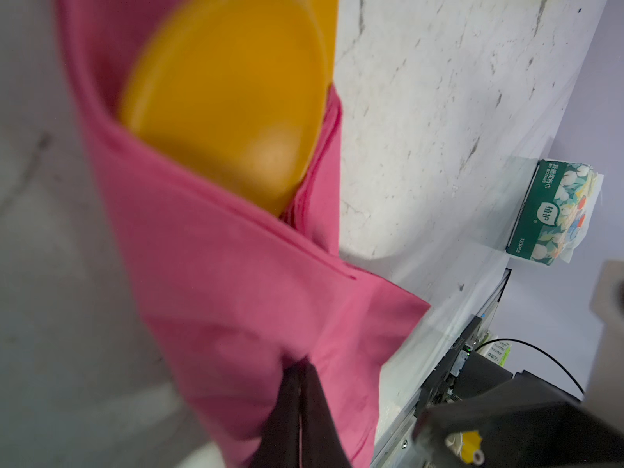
depth from camera for the spot at pixel <359, 241>
Options: 109mm | 189mm
109mm
how far the spot at pixel <359, 241> from the spot at pixel <263, 443>
Options: 39mm | 71mm
71mm
Report the point-to-point distance between the spot at pixel <352, 32> and the spot at pixel <151, 414>.
Options: 239mm | 49mm | 109mm
109mm
Estimate how far from the lens the spot at pixel <352, 32> is.
Options: 72mm | 42mm | 24mm | 125mm
72mm
i need the depth for the spot at pixel <366, 218>
Options: 108mm | 75mm
108mm
